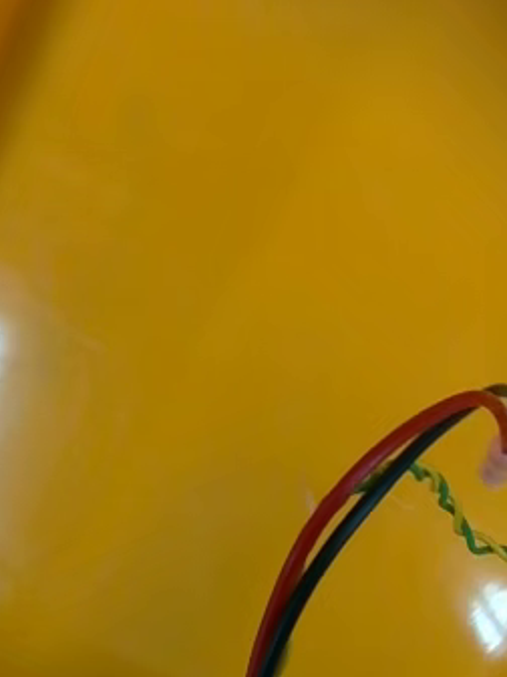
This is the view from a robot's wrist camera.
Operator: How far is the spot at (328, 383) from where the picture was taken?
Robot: 22.8 cm
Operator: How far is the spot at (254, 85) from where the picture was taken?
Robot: 20.0 cm
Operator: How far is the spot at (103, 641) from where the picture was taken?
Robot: 26.3 cm
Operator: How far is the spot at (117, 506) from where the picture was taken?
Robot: 24.4 cm
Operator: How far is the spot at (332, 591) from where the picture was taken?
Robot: 25.4 cm
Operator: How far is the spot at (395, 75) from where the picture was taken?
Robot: 19.9 cm
